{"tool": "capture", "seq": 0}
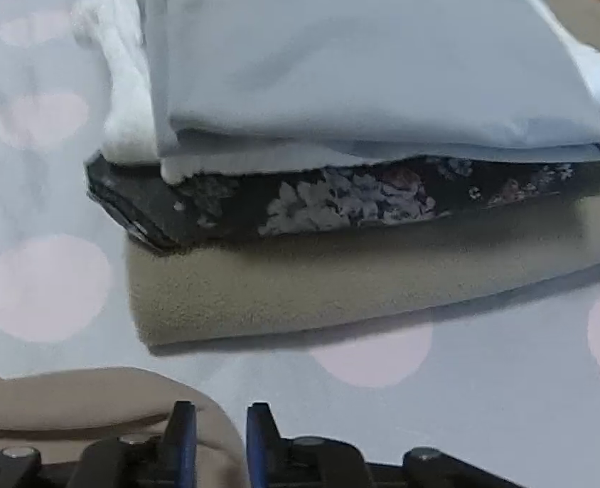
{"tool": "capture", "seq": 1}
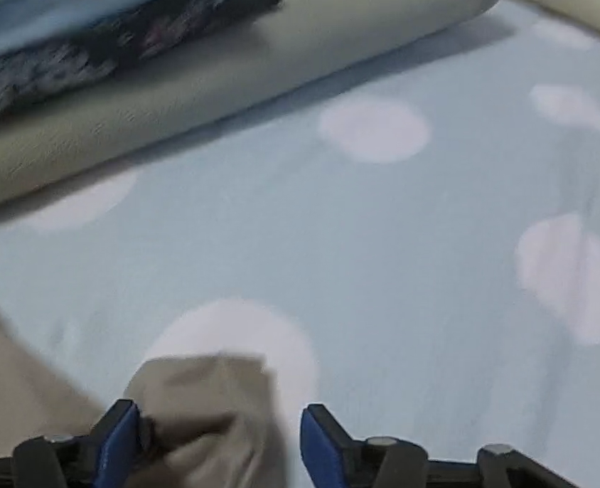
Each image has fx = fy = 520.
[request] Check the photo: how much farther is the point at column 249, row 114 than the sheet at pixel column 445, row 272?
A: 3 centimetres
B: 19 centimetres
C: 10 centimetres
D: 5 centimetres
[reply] C
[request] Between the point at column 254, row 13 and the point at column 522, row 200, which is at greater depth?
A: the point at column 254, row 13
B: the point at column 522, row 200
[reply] A
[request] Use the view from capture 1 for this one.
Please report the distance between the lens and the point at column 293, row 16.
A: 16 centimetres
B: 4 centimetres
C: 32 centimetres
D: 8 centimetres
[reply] C
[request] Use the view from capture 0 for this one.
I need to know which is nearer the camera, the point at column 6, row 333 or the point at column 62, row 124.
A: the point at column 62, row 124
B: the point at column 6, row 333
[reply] B
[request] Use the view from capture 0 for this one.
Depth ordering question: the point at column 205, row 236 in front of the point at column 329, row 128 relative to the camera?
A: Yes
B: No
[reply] B
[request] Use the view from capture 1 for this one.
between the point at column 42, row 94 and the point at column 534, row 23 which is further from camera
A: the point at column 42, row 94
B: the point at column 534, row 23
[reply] B
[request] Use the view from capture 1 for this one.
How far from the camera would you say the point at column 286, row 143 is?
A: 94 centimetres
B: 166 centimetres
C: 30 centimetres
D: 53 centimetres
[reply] C
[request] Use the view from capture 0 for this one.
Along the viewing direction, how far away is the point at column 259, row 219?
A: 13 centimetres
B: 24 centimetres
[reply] B
